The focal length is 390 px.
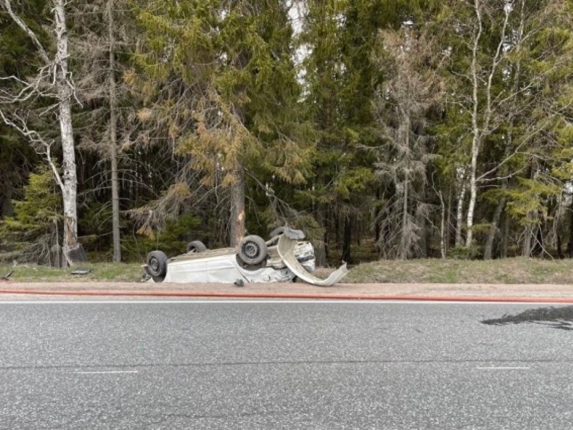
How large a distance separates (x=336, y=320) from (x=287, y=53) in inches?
313

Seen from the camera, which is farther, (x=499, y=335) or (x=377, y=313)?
(x=377, y=313)

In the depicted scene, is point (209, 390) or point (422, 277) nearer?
point (209, 390)

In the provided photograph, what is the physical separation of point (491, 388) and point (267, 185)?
12590 millimetres

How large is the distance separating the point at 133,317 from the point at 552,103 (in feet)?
47.9

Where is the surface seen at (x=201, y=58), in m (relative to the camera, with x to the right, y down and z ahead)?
(-2.19, -4.01, 10.05)

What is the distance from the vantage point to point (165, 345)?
4.10 metres

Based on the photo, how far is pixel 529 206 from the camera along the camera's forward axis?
1360 centimetres

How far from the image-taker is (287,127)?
11322mm

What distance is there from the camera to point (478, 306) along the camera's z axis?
20.1 ft

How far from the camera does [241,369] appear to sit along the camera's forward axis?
3536 millimetres

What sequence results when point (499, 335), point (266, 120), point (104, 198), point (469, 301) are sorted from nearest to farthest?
point (499, 335)
point (469, 301)
point (266, 120)
point (104, 198)

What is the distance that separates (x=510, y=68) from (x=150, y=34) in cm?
1258

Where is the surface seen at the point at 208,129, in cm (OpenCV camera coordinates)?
(-205, -223, 1026)

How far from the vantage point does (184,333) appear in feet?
14.8

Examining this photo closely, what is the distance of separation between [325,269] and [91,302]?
18.6 ft

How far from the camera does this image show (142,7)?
11375mm

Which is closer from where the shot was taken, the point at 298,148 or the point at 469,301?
the point at 469,301

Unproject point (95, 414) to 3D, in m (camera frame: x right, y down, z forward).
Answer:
(-1.34, 1.39, 2.74)

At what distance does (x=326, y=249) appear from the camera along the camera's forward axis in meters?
21.8

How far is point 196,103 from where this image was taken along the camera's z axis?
10866mm

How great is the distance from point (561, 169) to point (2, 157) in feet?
71.1

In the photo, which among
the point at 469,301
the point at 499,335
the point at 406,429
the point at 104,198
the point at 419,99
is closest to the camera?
the point at 406,429
